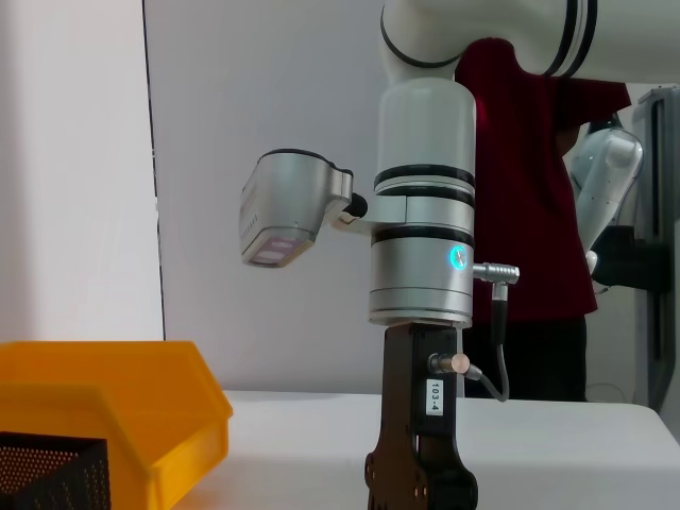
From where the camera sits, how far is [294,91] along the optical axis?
0.832 metres

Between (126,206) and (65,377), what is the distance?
0.931ft

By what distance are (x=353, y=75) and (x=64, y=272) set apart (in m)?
0.415

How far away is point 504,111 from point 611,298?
1.228 m

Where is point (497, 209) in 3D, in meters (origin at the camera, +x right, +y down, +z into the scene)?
(0.250, -0.073, 0.984)

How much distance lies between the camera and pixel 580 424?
668 millimetres

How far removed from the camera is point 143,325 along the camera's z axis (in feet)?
2.731

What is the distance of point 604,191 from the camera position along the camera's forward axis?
62.07 inches

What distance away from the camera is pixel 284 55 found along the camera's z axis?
0.830 meters

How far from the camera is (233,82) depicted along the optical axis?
2.769 ft

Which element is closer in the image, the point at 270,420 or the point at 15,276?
the point at 15,276

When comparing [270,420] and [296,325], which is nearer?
[270,420]

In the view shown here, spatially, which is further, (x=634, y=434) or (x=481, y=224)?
(x=481, y=224)

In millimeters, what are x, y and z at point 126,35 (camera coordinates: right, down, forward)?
(-256, -277, 813)

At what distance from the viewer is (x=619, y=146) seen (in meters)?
1.553

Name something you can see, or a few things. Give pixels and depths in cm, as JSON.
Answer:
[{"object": "yellow trash can", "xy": [106, 403], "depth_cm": 42.2}]

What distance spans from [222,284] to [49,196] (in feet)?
0.869

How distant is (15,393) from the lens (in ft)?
1.438
